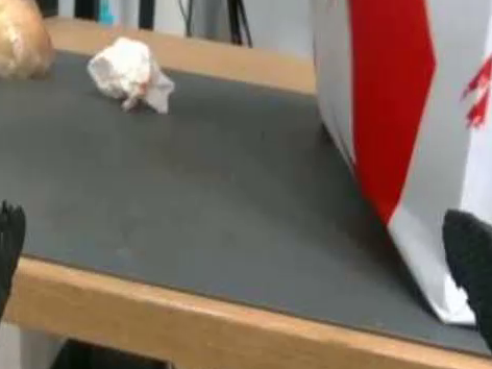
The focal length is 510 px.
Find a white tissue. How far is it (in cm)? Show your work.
Location: (127, 74)
Endpoints: (113, 97), (157, 64)
Span in pixels = √((157 − 113)² + (97 − 64)²) = 55 px
Physical span ≈ 4.8 cm
Distance = focal length × physical span ÷ span in pixels = 510 × 4.8 ÷ 55 = 44.5 cm
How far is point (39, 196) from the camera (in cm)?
29.0
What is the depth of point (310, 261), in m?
0.26
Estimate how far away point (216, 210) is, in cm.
29.8
